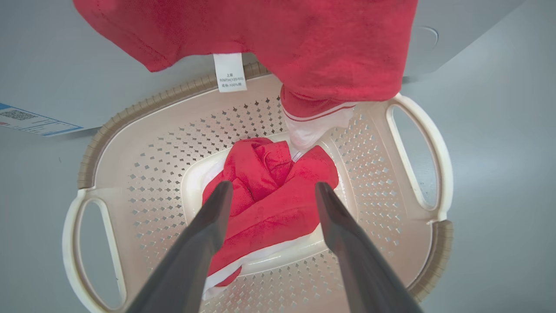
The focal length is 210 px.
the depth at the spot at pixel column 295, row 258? About 26.2 cm.
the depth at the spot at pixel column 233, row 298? About 22.8 cm.
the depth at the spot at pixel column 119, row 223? About 18.9 cm.
